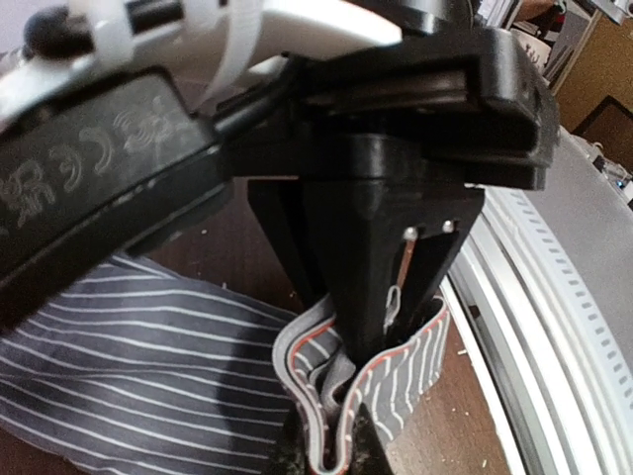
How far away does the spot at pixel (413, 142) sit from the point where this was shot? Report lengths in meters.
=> 0.073 m from the camera.
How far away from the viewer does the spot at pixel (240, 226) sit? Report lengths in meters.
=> I'd estimate 0.172 m.
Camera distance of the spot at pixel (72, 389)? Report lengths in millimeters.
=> Estimated at 93 mm.
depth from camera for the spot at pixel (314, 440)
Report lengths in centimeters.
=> 7.0 cm, roughly.
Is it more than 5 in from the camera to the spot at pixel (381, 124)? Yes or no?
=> No.
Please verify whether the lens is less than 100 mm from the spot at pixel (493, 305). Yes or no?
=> No.
